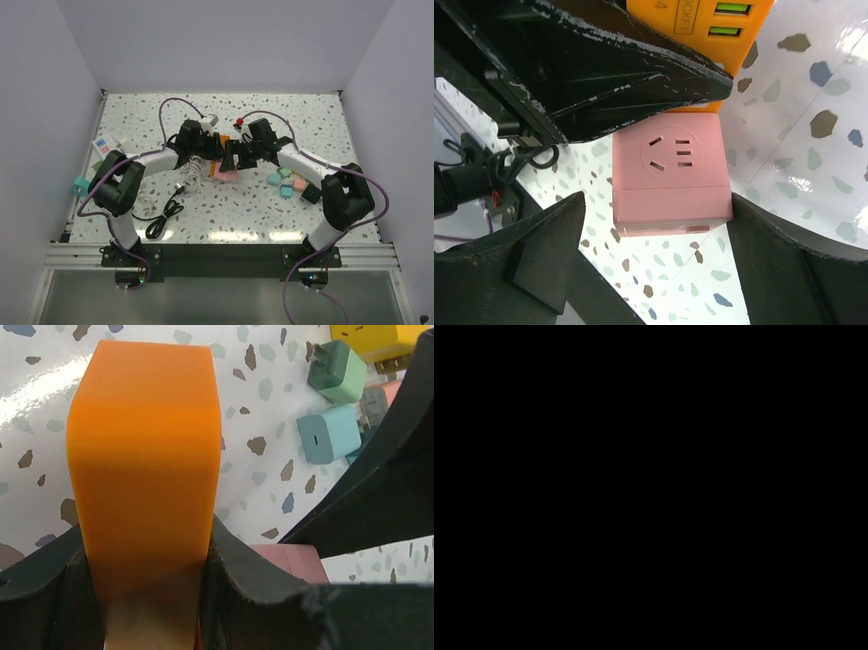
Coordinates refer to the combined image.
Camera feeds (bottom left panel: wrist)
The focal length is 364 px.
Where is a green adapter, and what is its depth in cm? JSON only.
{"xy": [341, 371], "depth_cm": 30.1}
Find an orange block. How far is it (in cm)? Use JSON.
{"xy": [145, 474], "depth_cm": 7.3}
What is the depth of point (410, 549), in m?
0.389
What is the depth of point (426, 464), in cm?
14.0
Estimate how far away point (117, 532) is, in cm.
8.4
